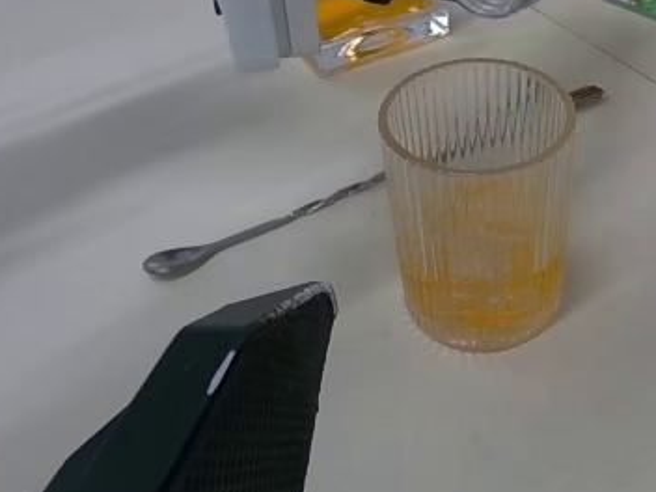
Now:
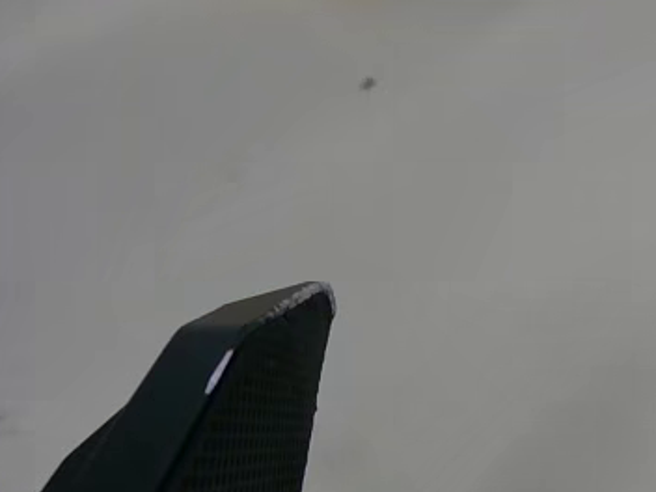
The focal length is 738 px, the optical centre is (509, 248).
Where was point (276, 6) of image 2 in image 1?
[456, 397]
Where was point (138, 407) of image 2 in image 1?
on the gripper
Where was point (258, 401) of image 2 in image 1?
on the gripper
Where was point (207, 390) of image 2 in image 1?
on the gripper
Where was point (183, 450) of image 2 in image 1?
on the gripper
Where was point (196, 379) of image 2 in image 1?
on the gripper
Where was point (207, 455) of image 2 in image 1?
on the gripper
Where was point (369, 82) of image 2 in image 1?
out of view
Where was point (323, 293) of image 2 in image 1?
on the gripper
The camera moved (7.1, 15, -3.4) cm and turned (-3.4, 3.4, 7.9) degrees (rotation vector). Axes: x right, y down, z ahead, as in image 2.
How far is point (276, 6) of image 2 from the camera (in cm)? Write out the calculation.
Match in image 1: (456, 397)
Lens distortion: small
Corrected for the turn = (456, 397) rotated by (3.4, -3.4, -7.9) degrees = (431, 362)
Parallax in y = 362 - 6 = 356 px
Pixels from centre = 362 - 248 = 114 px
Depth = (focal length × move down - pixels from centre × move ahead) / parallax = (738 × 15 - 114 × (-3.4)) / 356 = (11070 - (-387.6)) / 356 = 11457.6 / 356 = 32.2 cm
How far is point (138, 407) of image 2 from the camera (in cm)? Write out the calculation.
Match in image 1: it moves with the camera, so can't triangulate
Depth by eye ≈ 6.4 cm
